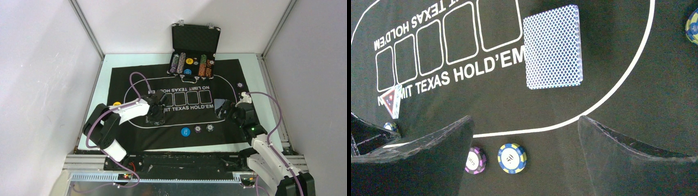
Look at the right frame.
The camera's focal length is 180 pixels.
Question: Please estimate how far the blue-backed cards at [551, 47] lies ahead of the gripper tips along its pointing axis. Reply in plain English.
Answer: Looks like 9.5 cm.

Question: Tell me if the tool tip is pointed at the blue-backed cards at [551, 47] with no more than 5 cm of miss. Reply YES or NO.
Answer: YES

